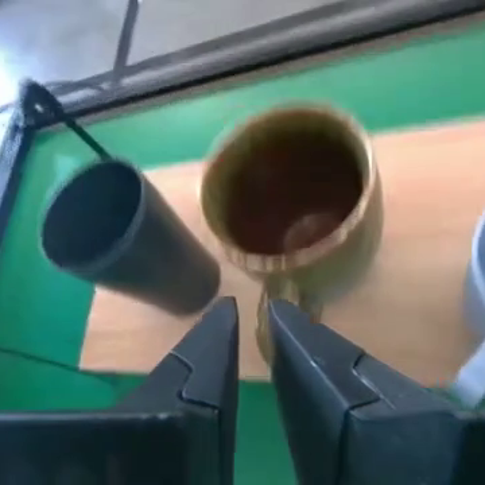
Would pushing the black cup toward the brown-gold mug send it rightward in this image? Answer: yes
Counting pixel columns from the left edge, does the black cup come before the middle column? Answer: yes
